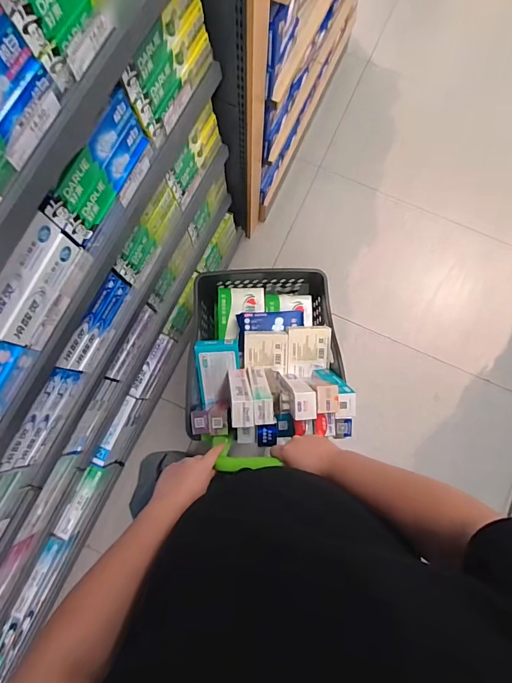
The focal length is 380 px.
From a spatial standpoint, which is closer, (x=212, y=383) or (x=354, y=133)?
(x=212, y=383)

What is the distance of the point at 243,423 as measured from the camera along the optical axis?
2.513 feet

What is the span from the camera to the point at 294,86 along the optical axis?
1.11 meters

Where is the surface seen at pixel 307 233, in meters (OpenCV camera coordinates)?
(0.212, -0.447, 1.571)

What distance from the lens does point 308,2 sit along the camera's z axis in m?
0.97

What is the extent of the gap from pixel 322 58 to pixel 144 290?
1.02 metres

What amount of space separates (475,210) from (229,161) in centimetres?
117.2

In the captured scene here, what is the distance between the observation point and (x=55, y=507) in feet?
3.47

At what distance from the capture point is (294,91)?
1128 mm

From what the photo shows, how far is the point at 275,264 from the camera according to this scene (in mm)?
1547

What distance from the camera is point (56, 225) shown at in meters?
0.58

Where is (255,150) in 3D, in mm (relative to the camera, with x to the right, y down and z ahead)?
(-3, -549, 1086)

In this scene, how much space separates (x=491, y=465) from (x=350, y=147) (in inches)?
54.25

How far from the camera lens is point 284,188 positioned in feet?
5.22

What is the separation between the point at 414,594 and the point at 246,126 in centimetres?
100.7

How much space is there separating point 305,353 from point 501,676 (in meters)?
0.70

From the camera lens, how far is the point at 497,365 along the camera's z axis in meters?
1.46

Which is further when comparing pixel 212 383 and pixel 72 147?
pixel 212 383

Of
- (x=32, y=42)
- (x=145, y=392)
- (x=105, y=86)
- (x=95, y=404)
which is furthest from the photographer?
(x=145, y=392)

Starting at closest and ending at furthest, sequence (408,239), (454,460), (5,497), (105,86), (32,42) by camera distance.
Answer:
(32,42) < (105,86) < (5,497) < (454,460) < (408,239)

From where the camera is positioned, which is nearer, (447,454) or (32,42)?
(32,42)

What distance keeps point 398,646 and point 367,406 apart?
3.885ft

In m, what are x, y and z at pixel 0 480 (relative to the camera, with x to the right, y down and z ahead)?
(-0.506, 0.277, 0.751)
